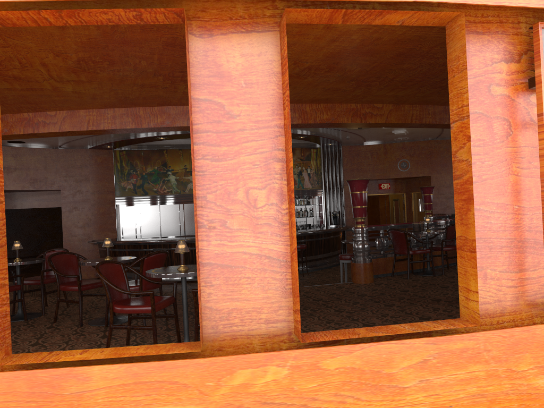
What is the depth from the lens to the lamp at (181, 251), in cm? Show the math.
Edges: (183, 240), (180, 272)
True size across the line of sight ≈ 28.6 cm
Size in pixels = sqrt((183 - 180)^2 + (272 - 240)^2) = 32 px
Focal length ≈ 470 px
Distance from the camera = focal length * true size / size in pixels = 470 * 28.6 / 32 = 420.1 cm
